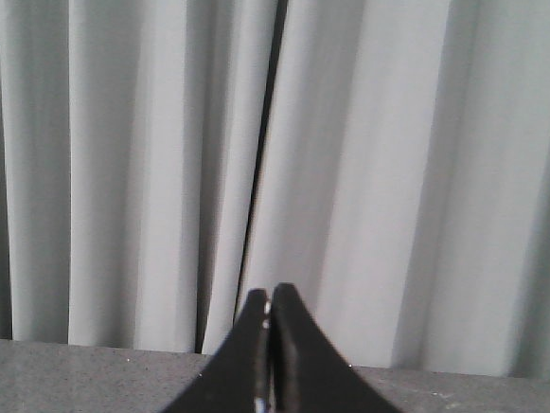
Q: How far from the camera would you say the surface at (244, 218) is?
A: About 644 millimeters
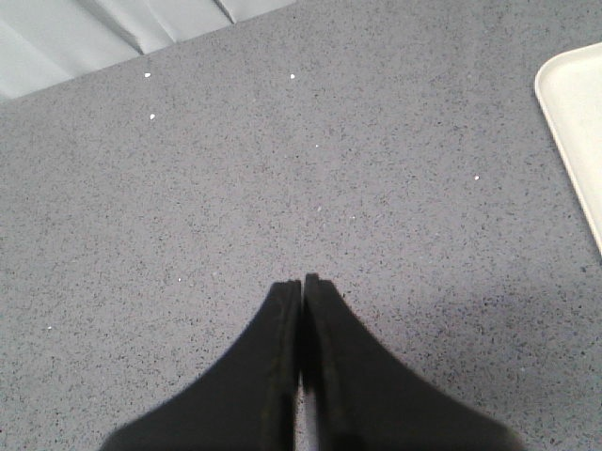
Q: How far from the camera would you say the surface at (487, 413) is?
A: About 317 millimeters
